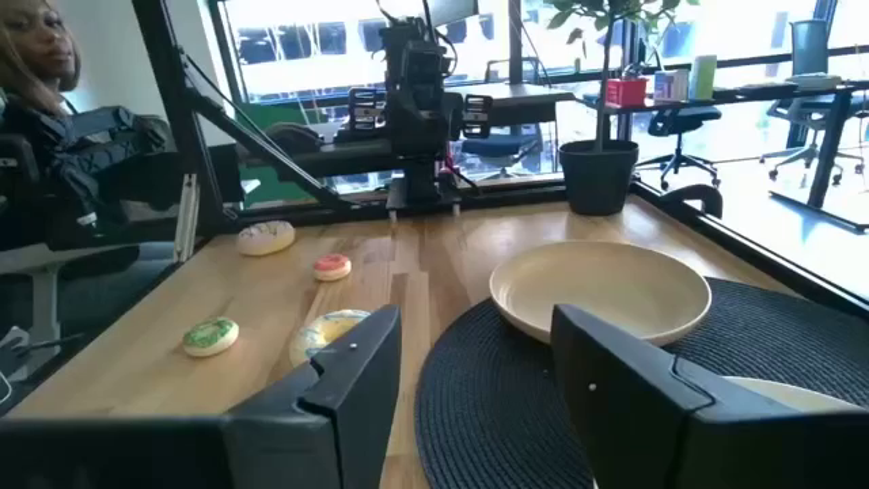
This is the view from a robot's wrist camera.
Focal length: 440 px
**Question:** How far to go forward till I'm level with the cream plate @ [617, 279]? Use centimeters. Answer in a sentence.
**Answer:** Along where the gripper points, the separation between its tips and the cream plate @ [617, 279] is 32.4 cm.

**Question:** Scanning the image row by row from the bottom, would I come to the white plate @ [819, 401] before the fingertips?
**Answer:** Yes.

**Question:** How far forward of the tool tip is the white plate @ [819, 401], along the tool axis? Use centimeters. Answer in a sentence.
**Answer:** The white plate @ [819, 401] lies ahead of the gripper tips, along the gripper axis, by 12.8 cm.

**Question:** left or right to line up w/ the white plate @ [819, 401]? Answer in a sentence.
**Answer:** The lateral correction needed for the white plate @ [819, 401] is to the right.

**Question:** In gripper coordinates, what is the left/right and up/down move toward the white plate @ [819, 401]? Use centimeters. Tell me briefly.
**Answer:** The gripper should go 22.7 cm right and 13.4 cm down.

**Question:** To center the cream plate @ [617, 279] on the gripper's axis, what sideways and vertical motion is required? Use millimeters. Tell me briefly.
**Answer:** Go 171 mm right and 140 mm down.

